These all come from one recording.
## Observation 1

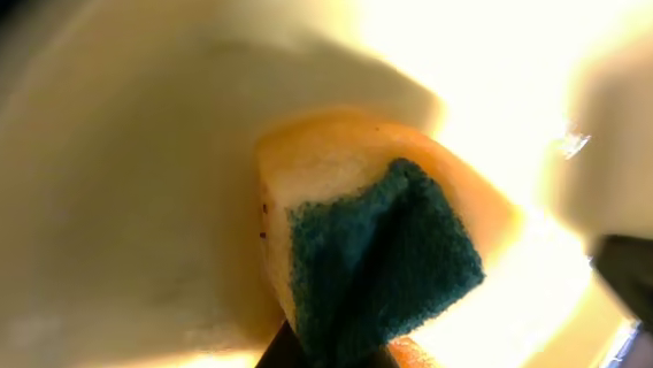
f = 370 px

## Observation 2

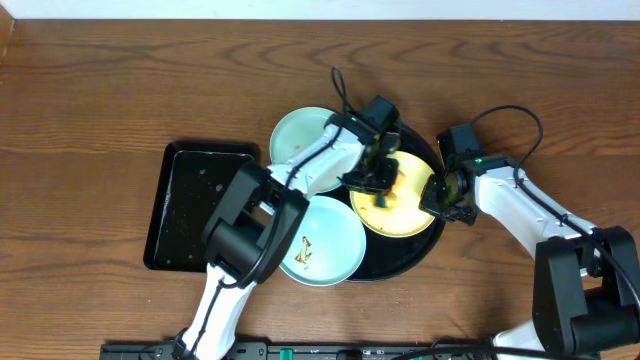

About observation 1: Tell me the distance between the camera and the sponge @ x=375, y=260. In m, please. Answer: 0.068
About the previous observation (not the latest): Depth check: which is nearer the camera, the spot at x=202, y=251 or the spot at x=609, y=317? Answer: spot at x=202, y=251
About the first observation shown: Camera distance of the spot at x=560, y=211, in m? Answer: 0.123
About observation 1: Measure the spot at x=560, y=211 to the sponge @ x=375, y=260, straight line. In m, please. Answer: 0.088
